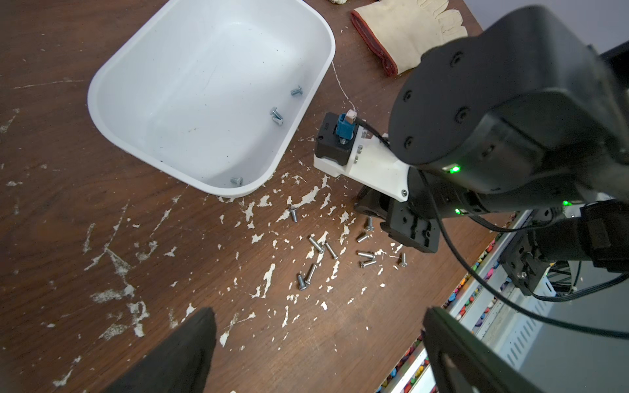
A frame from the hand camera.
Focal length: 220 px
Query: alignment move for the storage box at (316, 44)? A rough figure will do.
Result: 0.00 m left, 0.12 m up
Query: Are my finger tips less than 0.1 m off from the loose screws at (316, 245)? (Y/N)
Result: N
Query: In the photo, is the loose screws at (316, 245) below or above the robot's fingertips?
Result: above
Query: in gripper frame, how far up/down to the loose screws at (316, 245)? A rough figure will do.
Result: 0.08 m down
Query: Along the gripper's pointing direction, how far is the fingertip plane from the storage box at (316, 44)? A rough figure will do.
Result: 0.27 m
